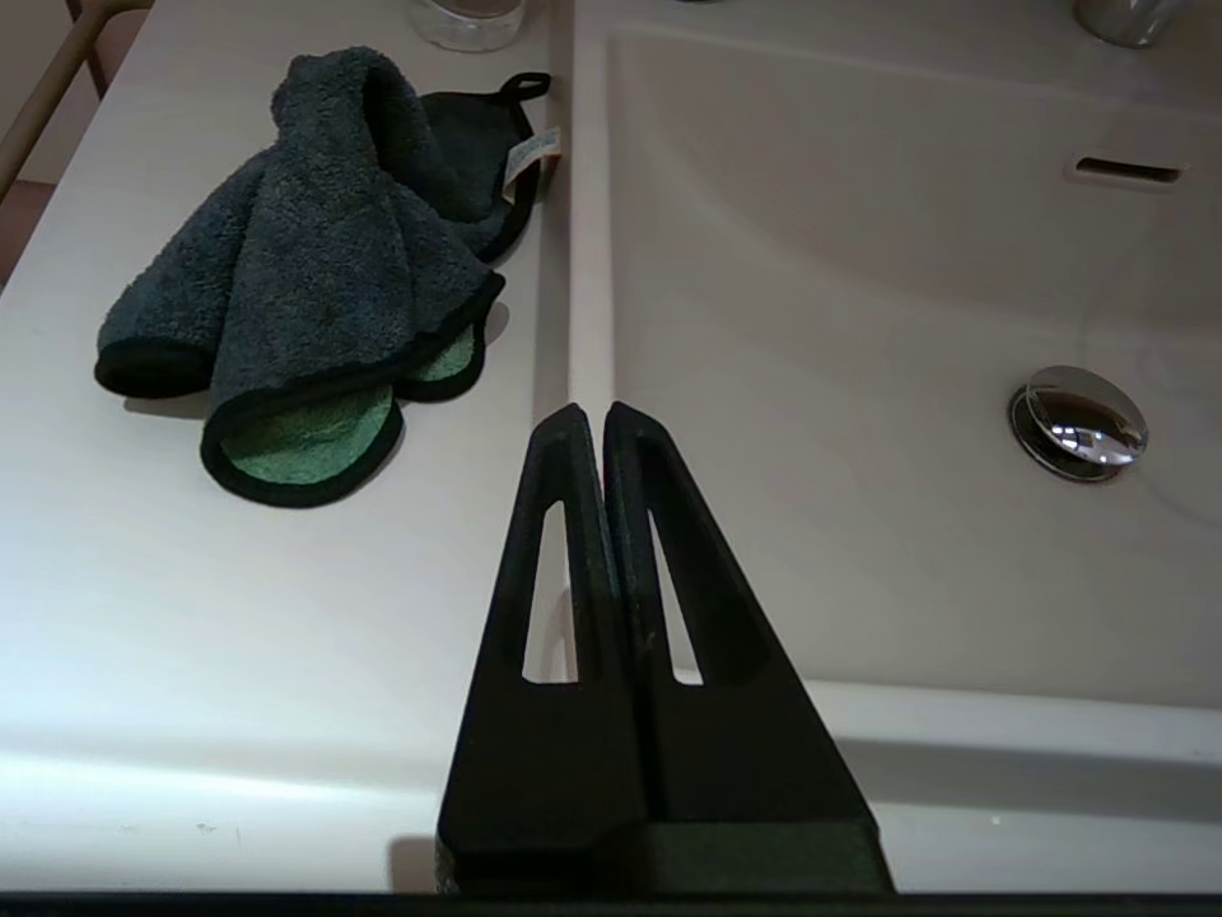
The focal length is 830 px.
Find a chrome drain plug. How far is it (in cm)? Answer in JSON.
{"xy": [1078, 428], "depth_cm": 42.4}
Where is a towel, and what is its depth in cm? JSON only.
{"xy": [303, 307], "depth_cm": 29.5}
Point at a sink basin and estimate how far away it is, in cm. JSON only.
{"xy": [881, 250], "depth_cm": 47.2}
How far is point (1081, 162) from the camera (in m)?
0.442
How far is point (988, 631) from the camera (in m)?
0.350
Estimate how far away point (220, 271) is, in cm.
29.1
